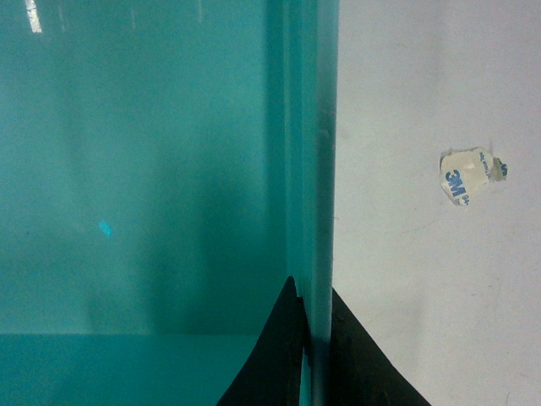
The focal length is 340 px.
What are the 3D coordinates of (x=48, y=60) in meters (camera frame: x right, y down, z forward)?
(-0.108, -0.071, 0.159)

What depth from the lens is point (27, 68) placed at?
0.159 meters

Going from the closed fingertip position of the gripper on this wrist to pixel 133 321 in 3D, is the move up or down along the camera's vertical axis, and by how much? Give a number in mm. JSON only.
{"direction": "down", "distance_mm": 38}

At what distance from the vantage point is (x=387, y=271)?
0.578ft

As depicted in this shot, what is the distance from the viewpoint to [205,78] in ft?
0.527

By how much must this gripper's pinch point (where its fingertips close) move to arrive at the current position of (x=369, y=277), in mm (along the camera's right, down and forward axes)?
(39, 12, 76)

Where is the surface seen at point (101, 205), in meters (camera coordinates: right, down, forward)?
(-0.091, -0.002, 0.173)

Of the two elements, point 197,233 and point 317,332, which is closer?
point 317,332

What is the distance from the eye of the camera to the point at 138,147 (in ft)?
0.549

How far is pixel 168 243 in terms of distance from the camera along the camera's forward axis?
177 millimetres

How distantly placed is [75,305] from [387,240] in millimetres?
171

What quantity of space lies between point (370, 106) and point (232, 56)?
0.069 metres

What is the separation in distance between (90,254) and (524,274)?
22.7 cm

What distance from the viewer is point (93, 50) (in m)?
0.158

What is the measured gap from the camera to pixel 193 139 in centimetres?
16.6

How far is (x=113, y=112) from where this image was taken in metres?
0.164

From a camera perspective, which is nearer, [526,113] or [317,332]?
[317,332]

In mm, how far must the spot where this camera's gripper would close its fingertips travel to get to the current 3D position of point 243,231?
80

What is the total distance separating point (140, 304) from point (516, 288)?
0.199m

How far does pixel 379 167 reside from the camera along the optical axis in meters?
0.167

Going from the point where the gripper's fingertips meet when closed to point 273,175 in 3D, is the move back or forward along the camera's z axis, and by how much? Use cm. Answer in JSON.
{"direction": "forward", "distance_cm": 6.9}

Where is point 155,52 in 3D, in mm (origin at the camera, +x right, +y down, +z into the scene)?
(-58, -74, 158)

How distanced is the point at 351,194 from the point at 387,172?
0.068 ft

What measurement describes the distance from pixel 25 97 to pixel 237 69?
0.104 metres

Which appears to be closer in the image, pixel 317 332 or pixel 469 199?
pixel 317 332
